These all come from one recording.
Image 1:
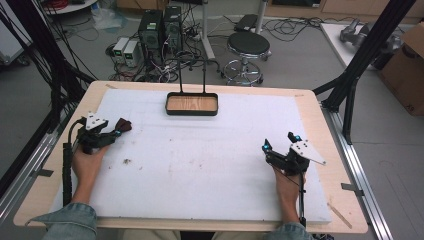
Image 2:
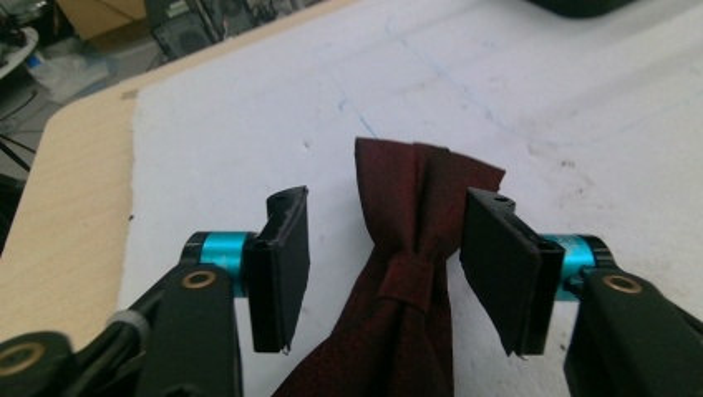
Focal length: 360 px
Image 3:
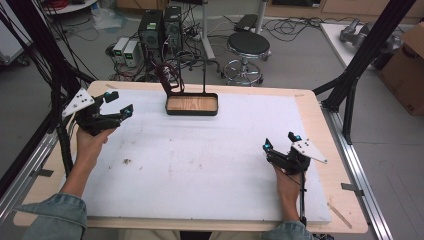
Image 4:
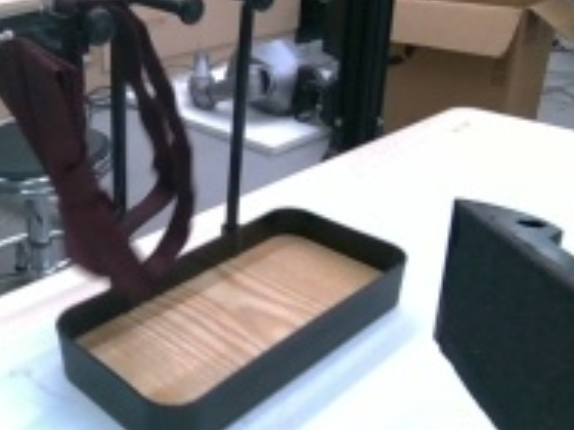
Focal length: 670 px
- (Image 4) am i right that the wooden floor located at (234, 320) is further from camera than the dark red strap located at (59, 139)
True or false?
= True.
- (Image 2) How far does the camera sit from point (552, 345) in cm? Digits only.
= 10.1
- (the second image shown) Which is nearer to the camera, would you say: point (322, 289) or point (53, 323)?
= point (322, 289)
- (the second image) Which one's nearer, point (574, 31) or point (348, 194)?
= point (348, 194)
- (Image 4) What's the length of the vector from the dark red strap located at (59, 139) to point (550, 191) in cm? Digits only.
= 46.1
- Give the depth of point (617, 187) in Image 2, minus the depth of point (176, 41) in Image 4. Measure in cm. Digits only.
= -306.7
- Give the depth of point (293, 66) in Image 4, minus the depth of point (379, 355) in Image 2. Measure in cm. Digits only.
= 249.3
